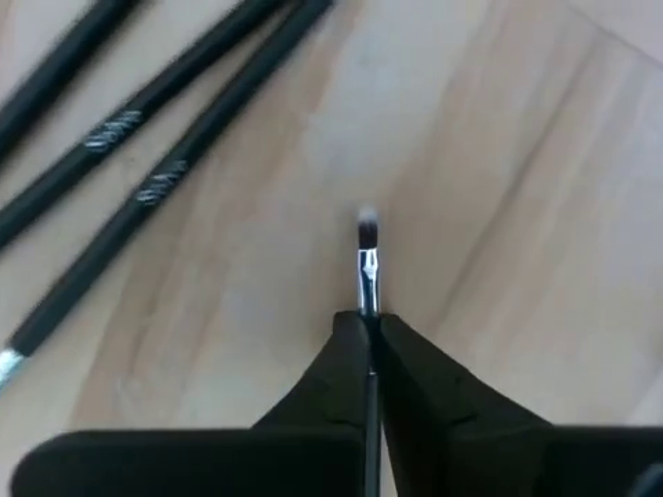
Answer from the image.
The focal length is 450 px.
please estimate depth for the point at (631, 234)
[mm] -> 109 millimetres.
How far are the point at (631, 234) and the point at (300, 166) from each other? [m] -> 0.082 metres.
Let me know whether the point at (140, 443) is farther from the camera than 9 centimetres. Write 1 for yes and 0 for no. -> 0
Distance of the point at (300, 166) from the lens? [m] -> 0.097 metres.
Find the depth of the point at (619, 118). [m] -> 0.103 metres.
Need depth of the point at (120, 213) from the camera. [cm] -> 9.4 centimetres.
